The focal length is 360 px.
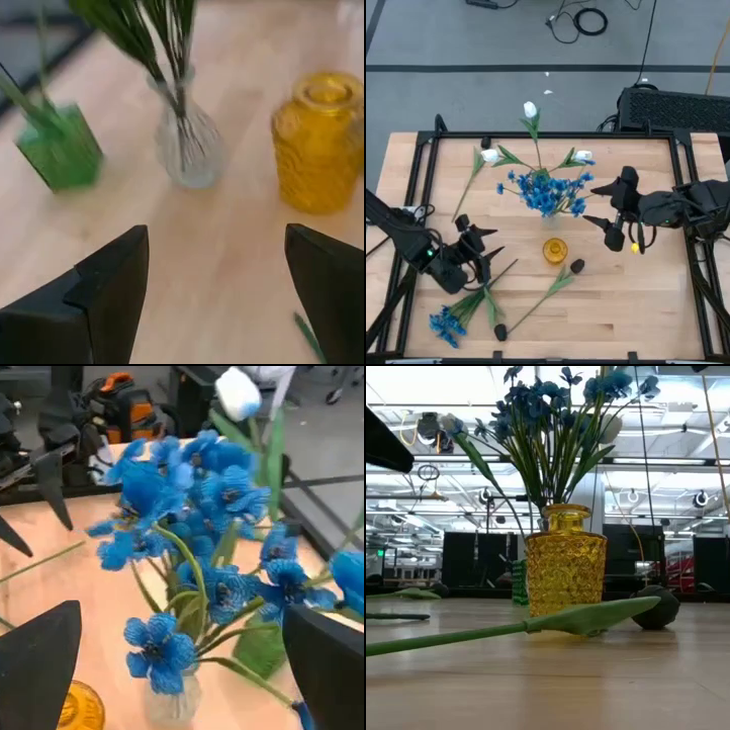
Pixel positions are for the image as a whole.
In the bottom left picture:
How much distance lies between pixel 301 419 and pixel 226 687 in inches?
128.79

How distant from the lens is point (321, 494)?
7.959ft

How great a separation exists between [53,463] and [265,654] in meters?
0.310

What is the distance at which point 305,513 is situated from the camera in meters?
2.230

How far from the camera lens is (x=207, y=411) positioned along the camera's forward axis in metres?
2.230

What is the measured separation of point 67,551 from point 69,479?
0.162 metres

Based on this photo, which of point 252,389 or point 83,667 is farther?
point 83,667

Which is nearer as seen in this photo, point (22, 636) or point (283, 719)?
point (22, 636)

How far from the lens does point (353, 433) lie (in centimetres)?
314.0

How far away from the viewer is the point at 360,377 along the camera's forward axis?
13.061 feet

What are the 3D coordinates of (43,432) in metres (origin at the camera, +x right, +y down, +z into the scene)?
(-0.217, -0.181, 0.533)

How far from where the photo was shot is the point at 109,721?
36.8 centimetres

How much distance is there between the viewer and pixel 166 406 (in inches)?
87.48

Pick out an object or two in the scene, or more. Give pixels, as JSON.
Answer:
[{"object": "blue bouquet", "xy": [182, 519]}]

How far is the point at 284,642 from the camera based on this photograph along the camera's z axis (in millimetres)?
109

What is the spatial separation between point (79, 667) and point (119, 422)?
160.8 centimetres

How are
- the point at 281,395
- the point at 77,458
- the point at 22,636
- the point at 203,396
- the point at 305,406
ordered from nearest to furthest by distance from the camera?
the point at 22,636 → the point at 77,458 → the point at 203,396 → the point at 281,395 → the point at 305,406

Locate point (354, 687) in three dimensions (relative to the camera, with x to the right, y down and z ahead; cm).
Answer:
(3.7, 3.0, 7.8)
